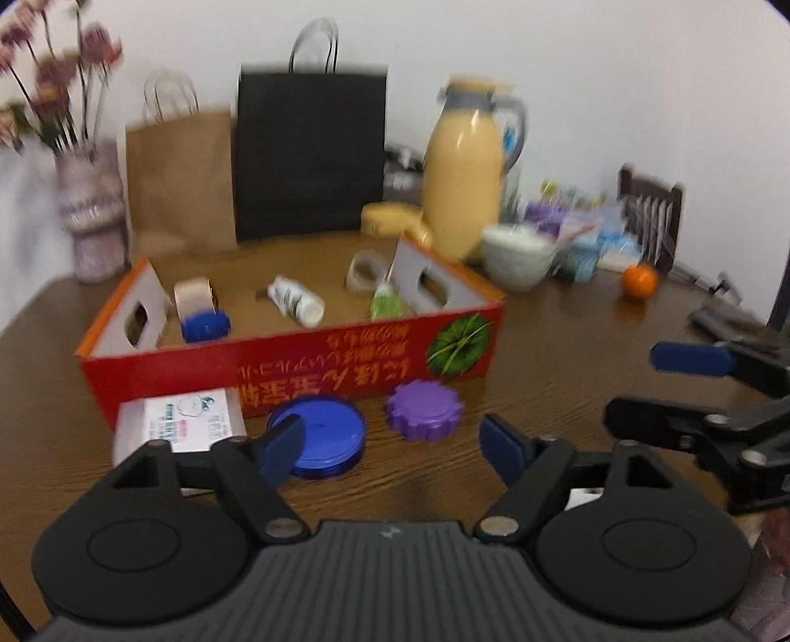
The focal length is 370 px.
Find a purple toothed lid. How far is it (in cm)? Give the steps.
Position in the image: (425, 410)
Opposite edges: (385, 409), (461, 413)
Size in the image = √((461 − 385)² + (413 − 409)²) = 76 px
Real size ≈ 5.4 cm
Distance = focal length × real size / size in the image = 370 × 5.4 / 76 = 26.3 cm
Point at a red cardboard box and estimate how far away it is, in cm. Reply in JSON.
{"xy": [296, 376], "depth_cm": 24.6}
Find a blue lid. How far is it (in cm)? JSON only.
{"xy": [321, 435], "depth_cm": 22.7}
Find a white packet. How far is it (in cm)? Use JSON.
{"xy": [183, 425], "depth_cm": 18.2}
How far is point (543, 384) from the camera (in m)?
0.311
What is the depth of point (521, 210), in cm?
79.4
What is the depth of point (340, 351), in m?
0.250
